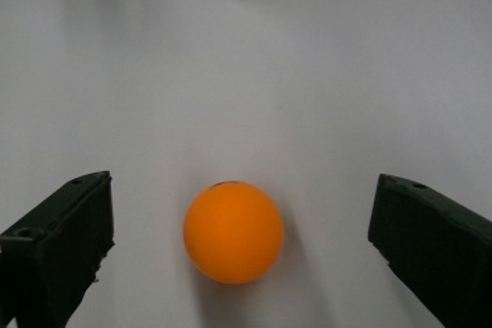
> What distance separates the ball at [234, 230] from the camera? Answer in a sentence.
The ball at [234, 230] sits 11.0 cm from the camera.
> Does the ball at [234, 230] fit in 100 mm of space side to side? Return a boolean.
True
